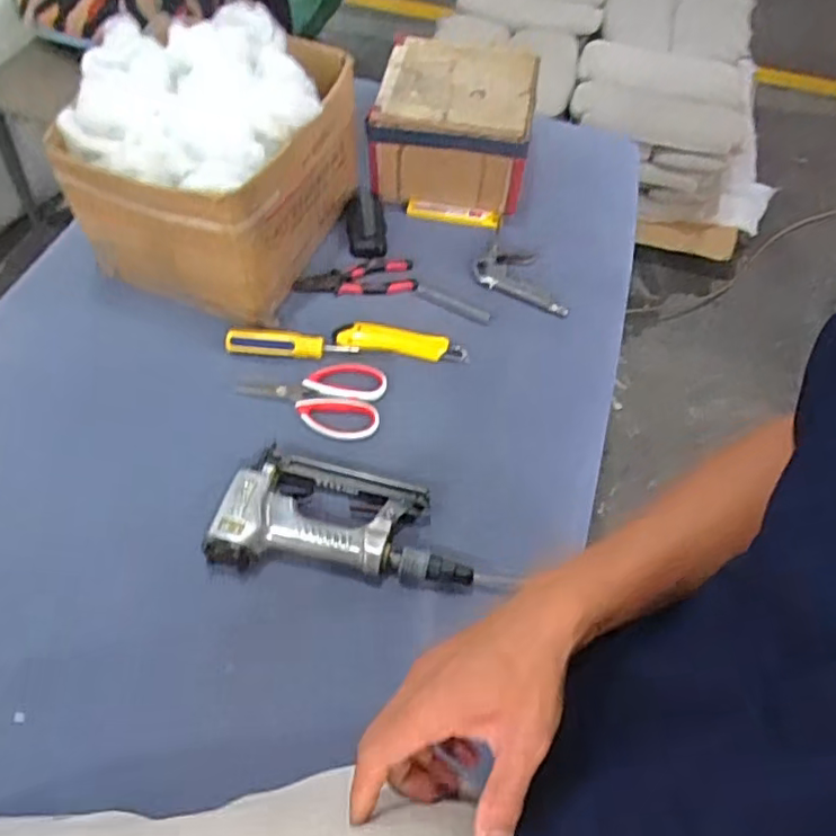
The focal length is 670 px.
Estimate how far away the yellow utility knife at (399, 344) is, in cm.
80.7
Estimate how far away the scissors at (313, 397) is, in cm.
77.3
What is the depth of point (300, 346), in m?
0.790
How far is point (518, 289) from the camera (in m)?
0.882
